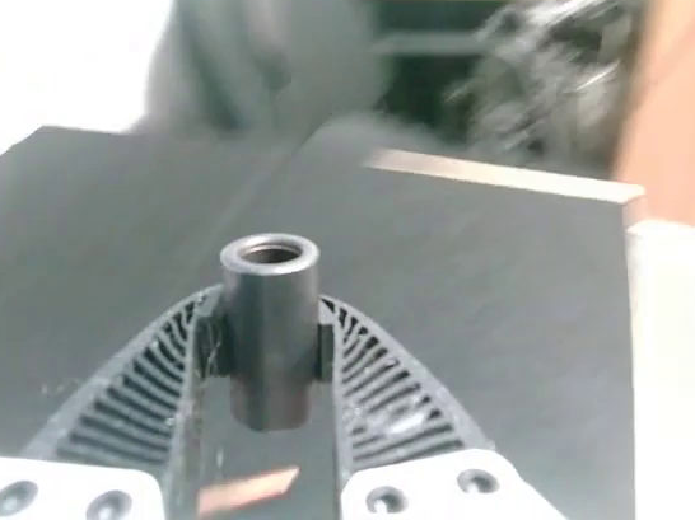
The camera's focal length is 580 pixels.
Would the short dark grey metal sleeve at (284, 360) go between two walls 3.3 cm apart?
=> Yes.
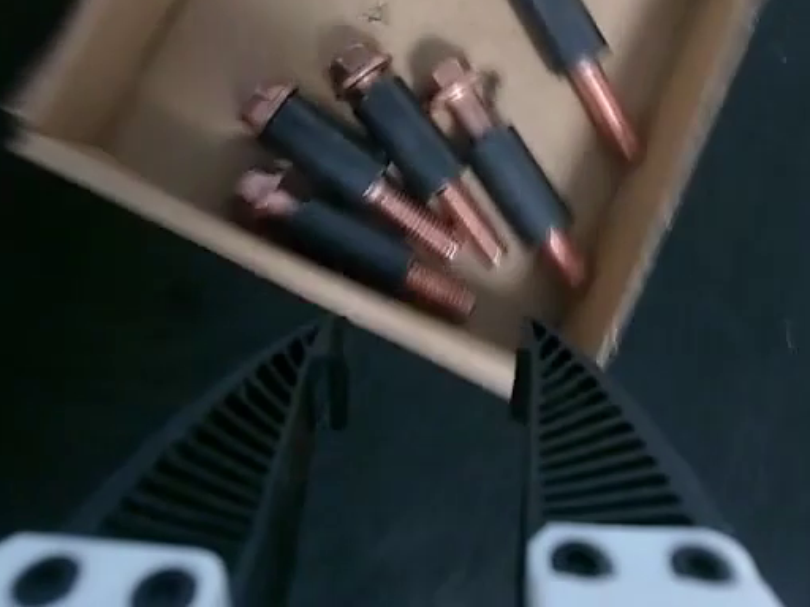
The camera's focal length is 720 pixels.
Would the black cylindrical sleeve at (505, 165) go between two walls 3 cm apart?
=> Yes.
